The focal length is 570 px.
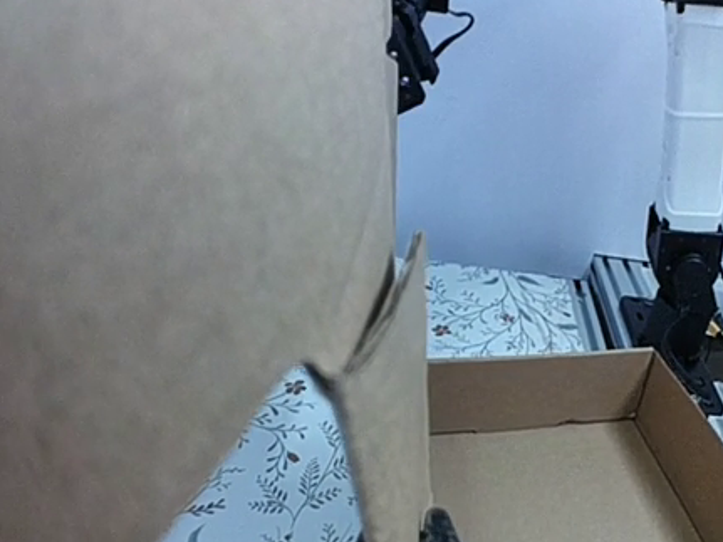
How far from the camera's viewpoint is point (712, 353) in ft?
1.671

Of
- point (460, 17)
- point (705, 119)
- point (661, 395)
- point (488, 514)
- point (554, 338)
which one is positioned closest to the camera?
point (488, 514)

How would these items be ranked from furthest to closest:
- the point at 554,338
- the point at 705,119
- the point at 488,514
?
the point at 554,338, the point at 705,119, the point at 488,514

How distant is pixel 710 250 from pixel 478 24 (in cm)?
36.6

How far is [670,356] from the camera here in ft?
1.573

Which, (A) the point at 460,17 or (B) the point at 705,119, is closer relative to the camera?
(B) the point at 705,119

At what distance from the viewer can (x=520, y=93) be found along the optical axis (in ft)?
2.090

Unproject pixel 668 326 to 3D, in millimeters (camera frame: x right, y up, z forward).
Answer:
(284, -55, 478)

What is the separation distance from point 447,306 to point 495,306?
54mm

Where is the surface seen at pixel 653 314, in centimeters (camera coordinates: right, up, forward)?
(27.9, -4.5, 49.9)

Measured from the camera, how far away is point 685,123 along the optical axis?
0.397 meters

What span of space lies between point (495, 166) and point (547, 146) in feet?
0.229

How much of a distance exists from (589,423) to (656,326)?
0.168 meters

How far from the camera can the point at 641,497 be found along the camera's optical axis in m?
0.325

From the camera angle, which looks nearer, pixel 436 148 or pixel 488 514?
pixel 488 514

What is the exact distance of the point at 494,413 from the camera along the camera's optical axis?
37.3 cm

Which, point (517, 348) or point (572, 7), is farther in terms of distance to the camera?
point (572, 7)

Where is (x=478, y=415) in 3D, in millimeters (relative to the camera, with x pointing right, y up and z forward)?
(78, -98, 373)

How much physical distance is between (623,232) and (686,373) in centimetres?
27.3

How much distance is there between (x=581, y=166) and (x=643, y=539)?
48.4cm

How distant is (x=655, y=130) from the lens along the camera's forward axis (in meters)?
0.624

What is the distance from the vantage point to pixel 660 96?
603 millimetres

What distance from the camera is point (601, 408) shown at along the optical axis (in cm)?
37.9
